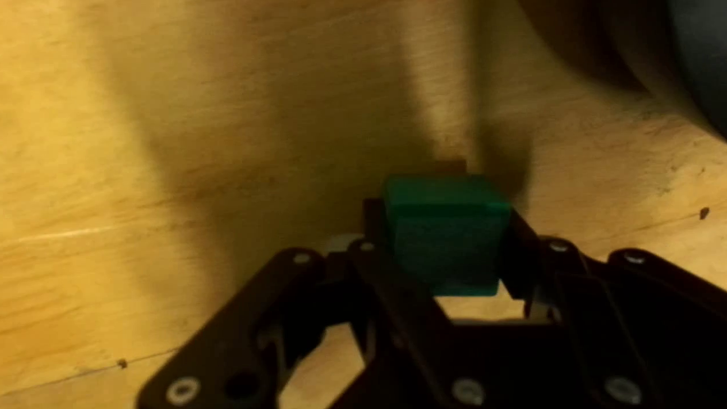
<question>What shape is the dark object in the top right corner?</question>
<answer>The part in view has a rounded, curved edge.</answer>
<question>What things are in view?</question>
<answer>A black gripper, a green block, a wooden surface and part of a dark rounded object are in view.</answer>
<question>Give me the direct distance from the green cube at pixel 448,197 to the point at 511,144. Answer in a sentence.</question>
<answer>In the real scene, the green cube at pixel 448,197 and the point at 511,144 are separated by 1.9 inches, point to point.</answer>
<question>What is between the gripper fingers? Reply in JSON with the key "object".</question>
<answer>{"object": "green block"}</answer>
